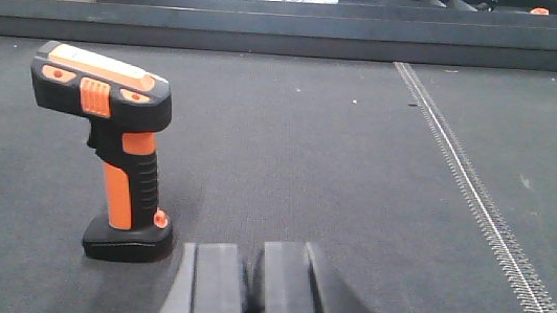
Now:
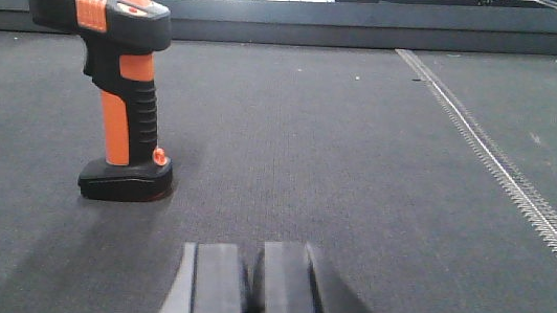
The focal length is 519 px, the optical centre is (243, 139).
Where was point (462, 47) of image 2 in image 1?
[460, 61]
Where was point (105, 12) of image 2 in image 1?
[108, 99]
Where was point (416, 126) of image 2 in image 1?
[409, 165]
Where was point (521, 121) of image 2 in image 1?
[513, 159]
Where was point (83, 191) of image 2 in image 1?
[87, 251]
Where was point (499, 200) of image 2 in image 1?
[485, 261]
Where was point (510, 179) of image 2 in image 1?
[497, 234]
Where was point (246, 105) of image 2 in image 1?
[245, 136]
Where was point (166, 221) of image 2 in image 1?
[167, 287]
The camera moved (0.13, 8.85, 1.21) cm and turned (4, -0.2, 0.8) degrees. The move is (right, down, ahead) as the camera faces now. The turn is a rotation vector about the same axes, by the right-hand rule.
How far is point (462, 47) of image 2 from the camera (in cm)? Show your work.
Same point in image 1: (460, 61)
Lens distortion: small
Corrected for the turn = (460, 61) rotated by (-4, 0.2, -0.8) degrees = (459, 95)
Shift in y = 95 - 47 = 48 px
Pixels from centre = 95 - 139 = -44 px
Depth = (focal length * move down - pixels from centre * move ahead) / shift = (519 * 8.85 - (-44) * 1.21) / 48 = (4593.15 - (-53.24)) / 48 = 4646.39 / 48 = 96.8 cm
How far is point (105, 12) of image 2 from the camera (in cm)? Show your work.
Same point in image 1: (108, 99)
Lens distortion: small
Corrected for the turn = (108, 99) rotated by (-4, 0.2, -0.8) degrees = (110, 137)
Shift in y = 137 - 12 = 125 px
Pixels from centre = 137 - 139 = -2 px
Depth = (focal length * move down - pixels from centre * move ahead) / shift = (519 * 8.85 - (-2) * 1.21) / 125 = (4593.15 - (-2.42)) / 125 = 4595.57 / 125 = 36.8 cm
